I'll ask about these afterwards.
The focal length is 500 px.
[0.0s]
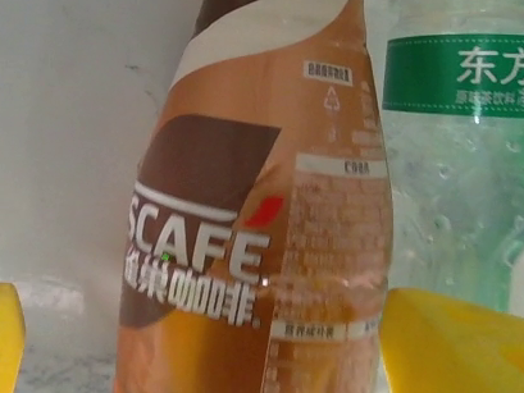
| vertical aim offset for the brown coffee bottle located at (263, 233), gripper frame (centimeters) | up by 1.6 |
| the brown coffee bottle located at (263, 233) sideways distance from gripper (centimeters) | right by 1.1 |
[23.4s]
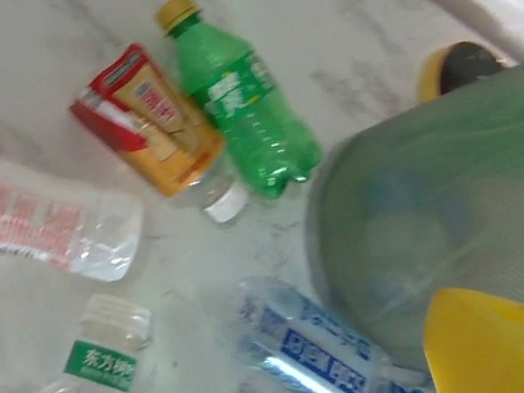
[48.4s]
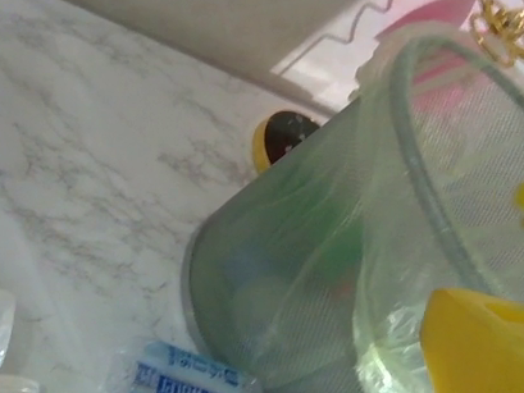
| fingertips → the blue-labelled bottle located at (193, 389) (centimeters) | 32.6 |
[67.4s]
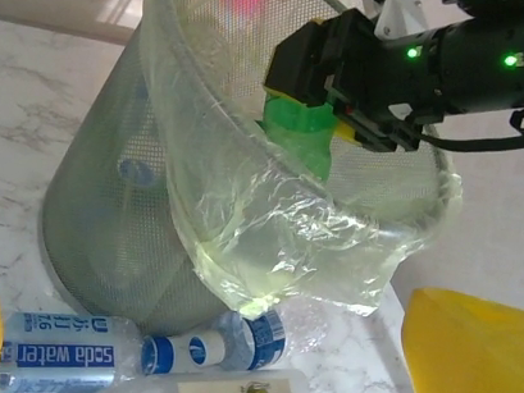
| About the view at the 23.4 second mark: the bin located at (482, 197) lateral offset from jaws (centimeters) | right by 16.2 |
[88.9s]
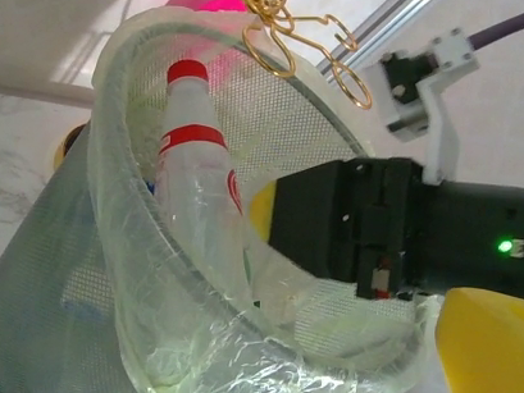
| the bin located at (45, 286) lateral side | left |
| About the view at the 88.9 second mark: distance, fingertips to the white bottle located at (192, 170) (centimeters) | 22.2 |
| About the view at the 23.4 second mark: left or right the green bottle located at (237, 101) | right |
